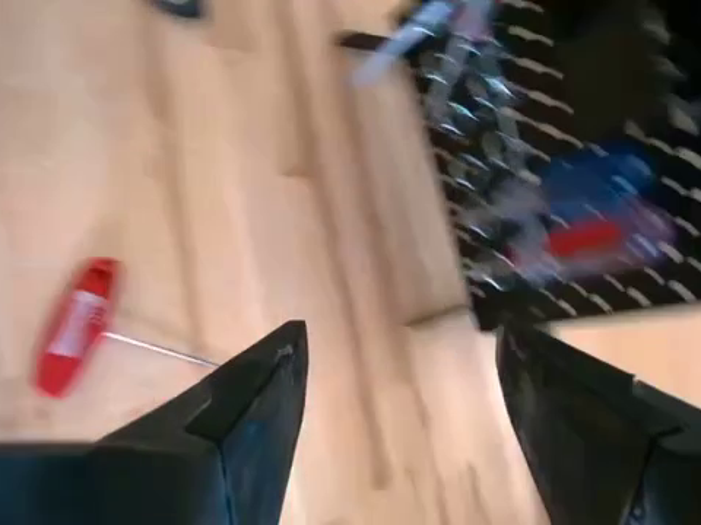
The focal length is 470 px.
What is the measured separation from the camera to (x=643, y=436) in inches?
2.39

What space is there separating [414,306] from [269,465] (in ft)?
1.128

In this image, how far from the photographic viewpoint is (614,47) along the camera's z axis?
0.189m

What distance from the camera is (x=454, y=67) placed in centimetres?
38.4

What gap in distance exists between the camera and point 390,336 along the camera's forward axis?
39.1cm

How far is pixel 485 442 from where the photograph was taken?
42.5cm

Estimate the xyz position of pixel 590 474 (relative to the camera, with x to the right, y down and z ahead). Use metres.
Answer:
(0.038, 0.033, 0.073)

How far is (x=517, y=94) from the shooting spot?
344 mm

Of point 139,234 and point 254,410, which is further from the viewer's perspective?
point 139,234

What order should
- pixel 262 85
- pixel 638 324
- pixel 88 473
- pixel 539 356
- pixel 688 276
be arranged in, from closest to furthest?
pixel 88 473 < pixel 539 356 < pixel 688 276 < pixel 262 85 < pixel 638 324

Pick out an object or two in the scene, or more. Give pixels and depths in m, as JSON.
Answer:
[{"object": "board", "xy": [247, 175], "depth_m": 0.348}]

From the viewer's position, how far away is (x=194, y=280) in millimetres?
310

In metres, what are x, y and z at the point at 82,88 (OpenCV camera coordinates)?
(-0.166, -0.108, 0.296)

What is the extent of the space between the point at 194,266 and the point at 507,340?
248 mm

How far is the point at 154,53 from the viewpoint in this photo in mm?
327

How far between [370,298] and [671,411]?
1.066ft

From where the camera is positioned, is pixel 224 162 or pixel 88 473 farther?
pixel 224 162

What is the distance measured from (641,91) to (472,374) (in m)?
0.301
